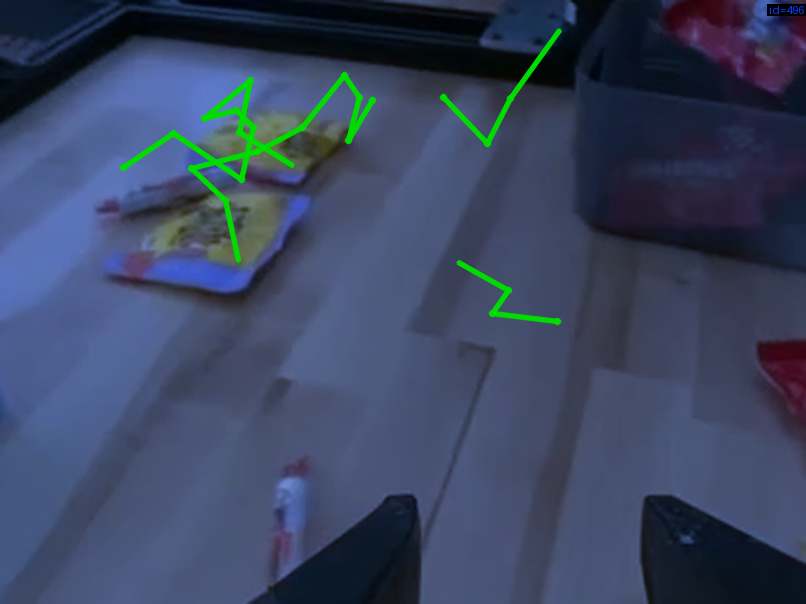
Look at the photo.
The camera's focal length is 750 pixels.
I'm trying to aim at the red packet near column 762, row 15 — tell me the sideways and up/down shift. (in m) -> right: 0.116 / up: 0.100
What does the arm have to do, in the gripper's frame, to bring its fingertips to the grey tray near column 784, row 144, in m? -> right: 0.134 / up: 0.047 / forward: 0.262
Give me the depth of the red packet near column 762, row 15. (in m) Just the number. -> 0.319
